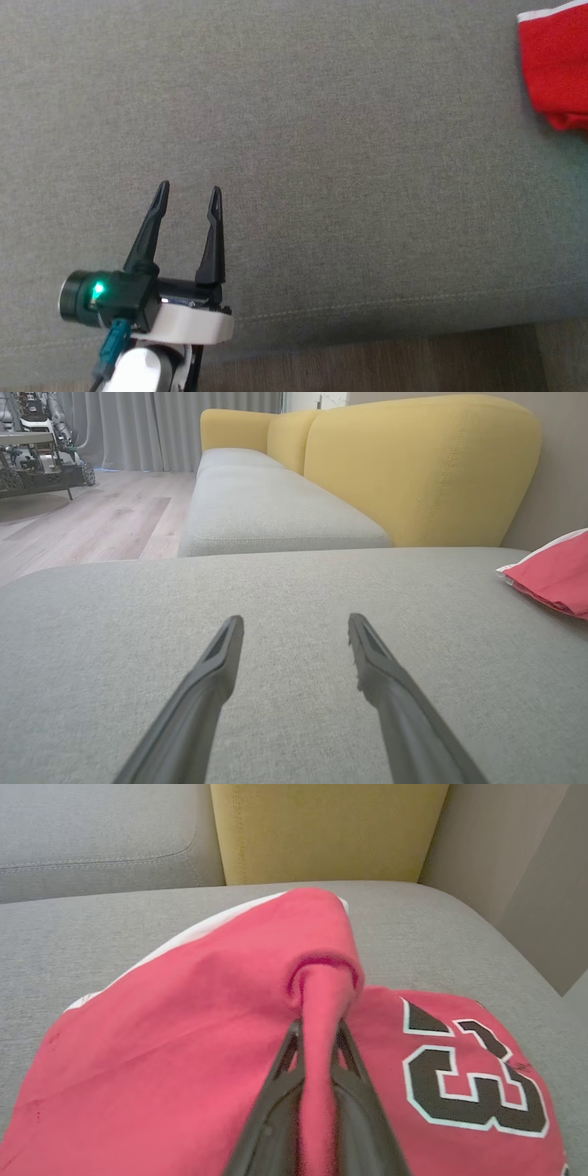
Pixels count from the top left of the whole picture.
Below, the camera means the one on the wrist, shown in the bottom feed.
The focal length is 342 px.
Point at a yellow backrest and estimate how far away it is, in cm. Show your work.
Position in the image: (325, 799)
Endpoints: (213, 804), (444, 804)
Span in the image = 444 - 213 = 231 px
Real span ~ 30.9 cm
Distance = focal length * real span / span in the image = 342 * 30.9 / 231 = 45.7 cm
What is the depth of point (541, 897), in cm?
39.5
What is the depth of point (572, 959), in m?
0.482
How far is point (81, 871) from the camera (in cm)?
46.7
